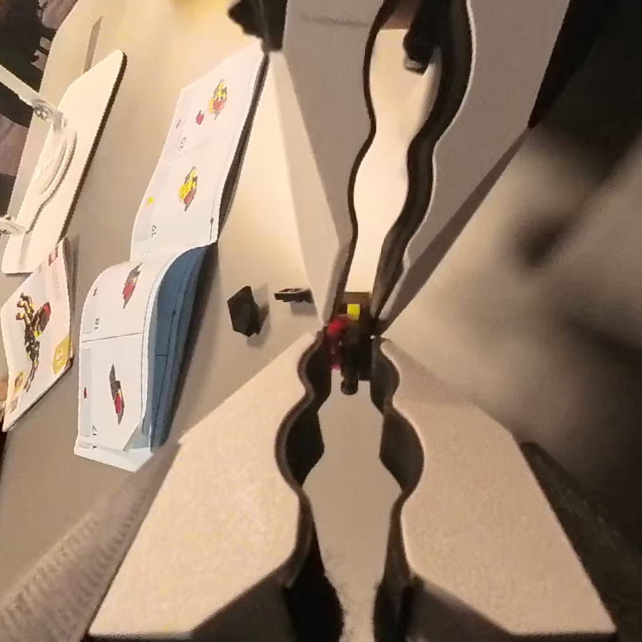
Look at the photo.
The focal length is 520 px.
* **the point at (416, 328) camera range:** 19 centimetres
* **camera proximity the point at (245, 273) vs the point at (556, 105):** The point at (556, 105)
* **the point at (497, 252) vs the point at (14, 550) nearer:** The point at (497, 252)
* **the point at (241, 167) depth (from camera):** 32 centimetres
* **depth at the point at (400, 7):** 17 centimetres
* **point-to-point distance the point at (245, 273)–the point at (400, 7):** 14 centimetres
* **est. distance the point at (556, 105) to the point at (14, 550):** 41 centimetres
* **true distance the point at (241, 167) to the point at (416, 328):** 18 centimetres
